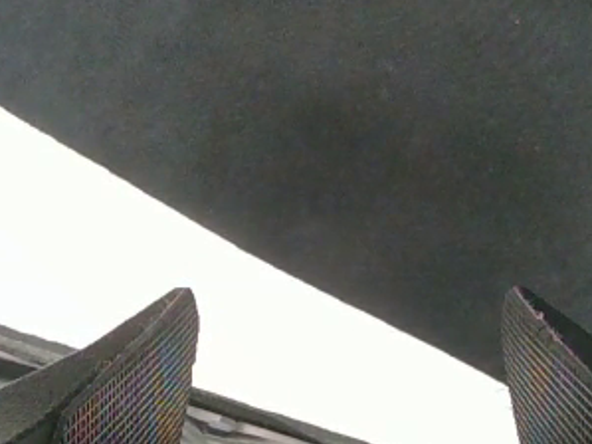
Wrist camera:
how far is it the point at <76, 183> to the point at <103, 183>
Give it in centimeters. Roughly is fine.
1 cm
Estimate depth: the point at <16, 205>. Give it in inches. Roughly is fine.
9 in
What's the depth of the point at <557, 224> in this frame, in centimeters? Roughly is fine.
19 cm
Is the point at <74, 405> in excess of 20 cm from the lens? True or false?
False
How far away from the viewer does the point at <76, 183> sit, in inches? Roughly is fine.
9 in
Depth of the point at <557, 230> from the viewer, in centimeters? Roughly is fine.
19 cm
